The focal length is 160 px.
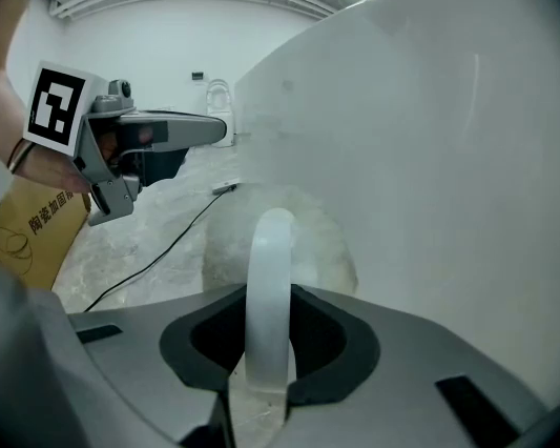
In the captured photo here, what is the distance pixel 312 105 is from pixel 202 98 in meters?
2.74

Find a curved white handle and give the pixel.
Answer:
(272, 281)

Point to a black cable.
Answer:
(167, 250)

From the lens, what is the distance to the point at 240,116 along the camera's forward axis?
1.734 ft

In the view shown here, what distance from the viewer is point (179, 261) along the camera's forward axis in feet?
1.57

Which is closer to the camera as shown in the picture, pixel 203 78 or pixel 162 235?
pixel 162 235

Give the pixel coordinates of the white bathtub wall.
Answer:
(440, 153)

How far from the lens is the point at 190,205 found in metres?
0.74

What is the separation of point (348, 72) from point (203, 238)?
63.4 cm

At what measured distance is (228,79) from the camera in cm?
186.0

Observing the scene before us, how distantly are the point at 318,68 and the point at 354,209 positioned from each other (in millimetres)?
235

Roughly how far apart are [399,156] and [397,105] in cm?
5.5

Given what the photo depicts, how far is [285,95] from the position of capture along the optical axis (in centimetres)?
27.1

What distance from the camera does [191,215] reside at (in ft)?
2.24

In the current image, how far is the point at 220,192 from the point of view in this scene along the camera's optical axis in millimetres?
847

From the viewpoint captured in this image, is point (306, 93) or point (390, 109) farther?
point (306, 93)

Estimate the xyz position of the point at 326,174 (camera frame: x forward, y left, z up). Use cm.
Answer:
(25.8, -8.1, 8.5)

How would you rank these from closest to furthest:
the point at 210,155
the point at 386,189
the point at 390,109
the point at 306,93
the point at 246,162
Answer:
the point at 390,109
the point at 386,189
the point at 306,93
the point at 246,162
the point at 210,155

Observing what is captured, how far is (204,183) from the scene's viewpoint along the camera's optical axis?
96.0 centimetres

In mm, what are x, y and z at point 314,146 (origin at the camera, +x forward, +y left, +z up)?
(259, -64, 137)
